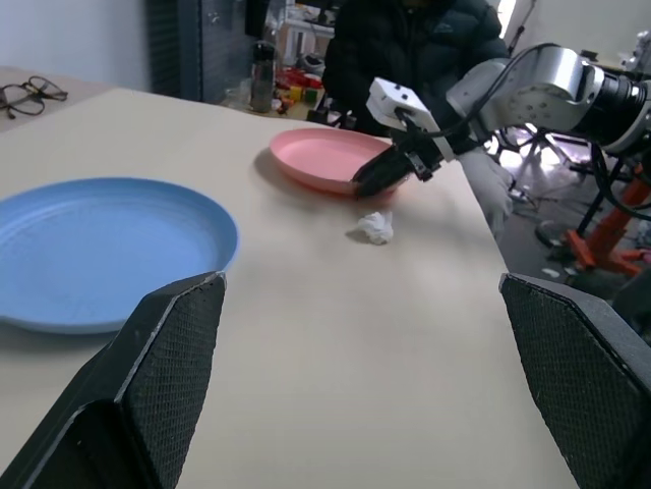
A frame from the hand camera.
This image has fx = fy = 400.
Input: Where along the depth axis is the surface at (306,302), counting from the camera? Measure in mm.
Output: 315 mm or so.
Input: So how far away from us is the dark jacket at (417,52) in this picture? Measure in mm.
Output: About 1037 mm from the camera.
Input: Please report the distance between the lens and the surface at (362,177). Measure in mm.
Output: The depth is 454 mm.
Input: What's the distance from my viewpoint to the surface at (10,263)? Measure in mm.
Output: Looks like 286 mm.
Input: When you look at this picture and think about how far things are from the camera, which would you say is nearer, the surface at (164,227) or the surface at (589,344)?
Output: Closer: the surface at (589,344)
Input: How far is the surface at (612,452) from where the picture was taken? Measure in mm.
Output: Somewhere near 63 mm.
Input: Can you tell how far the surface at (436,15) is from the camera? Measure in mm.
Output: I'd say 996 mm.
